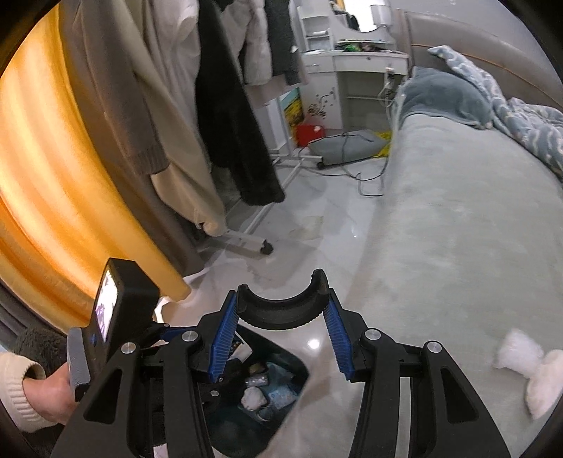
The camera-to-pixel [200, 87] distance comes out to 15.8 in.
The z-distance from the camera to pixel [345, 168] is 45.4 in.
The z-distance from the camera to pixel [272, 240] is 34.9 in.
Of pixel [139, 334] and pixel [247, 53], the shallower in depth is pixel [139, 334].
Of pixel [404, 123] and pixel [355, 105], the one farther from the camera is pixel [355, 105].
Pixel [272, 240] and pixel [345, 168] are 24.8 in apart.
